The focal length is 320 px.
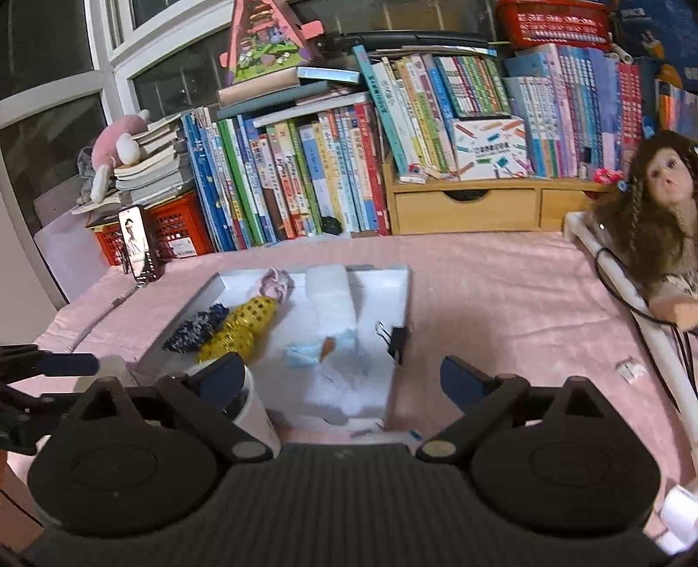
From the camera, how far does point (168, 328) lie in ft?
1.239

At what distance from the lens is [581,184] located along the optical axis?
408 millimetres

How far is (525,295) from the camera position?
0.351m

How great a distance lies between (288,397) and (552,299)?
317 millimetres

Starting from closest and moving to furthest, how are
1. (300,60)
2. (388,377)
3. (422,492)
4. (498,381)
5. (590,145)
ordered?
(422,492) < (498,381) < (388,377) < (590,145) < (300,60)

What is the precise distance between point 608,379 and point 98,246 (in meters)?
1.029

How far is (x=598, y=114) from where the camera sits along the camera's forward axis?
36.7 centimetres

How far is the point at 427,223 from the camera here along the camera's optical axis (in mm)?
510

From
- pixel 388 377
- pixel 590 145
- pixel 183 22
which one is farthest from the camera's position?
pixel 183 22

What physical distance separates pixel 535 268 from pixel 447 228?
164 millimetres

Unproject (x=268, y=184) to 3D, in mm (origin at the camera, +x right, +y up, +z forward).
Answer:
(-144, 174, 574)

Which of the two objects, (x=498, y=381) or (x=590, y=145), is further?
(x=590, y=145)

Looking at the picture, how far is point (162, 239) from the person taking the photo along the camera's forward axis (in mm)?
624

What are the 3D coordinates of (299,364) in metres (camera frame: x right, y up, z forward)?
(-0.049, -0.090, 0.329)

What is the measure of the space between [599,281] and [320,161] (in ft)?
1.622

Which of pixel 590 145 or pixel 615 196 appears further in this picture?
pixel 590 145

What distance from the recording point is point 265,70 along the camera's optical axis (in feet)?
1.651

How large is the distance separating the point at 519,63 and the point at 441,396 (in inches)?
21.36

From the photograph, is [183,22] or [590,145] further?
[183,22]

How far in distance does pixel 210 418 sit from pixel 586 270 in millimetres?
465

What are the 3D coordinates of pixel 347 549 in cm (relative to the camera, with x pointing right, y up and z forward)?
(0.0, -3.7, 3.3)

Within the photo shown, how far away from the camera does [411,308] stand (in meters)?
0.381

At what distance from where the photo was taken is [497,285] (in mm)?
378
